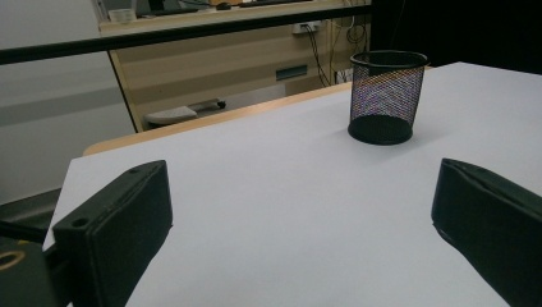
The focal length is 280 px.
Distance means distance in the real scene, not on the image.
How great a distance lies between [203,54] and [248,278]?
1.355 metres

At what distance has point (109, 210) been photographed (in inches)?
2.50

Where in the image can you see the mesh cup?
(386, 96)

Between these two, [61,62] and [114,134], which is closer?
[61,62]

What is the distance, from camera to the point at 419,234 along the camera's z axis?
218 millimetres

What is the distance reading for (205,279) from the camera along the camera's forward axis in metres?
0.199

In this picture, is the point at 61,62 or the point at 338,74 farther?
the point at 338,74

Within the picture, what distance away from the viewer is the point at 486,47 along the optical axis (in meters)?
1.239

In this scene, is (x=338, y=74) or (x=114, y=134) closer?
(x=114, y=134)

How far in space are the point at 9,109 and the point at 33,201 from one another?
0.442m

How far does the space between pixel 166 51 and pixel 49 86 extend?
1.630ft

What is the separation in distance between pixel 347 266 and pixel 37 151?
1.483 metres

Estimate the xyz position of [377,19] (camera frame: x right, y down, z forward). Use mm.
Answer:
(549, -693, 1430)

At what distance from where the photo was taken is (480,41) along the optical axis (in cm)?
125.7

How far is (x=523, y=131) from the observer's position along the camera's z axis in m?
0.350

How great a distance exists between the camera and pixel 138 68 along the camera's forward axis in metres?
1.284

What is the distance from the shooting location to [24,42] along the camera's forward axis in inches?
41.82

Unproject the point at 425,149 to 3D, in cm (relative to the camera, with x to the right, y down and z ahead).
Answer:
(18.3, -0.5, 33.0)
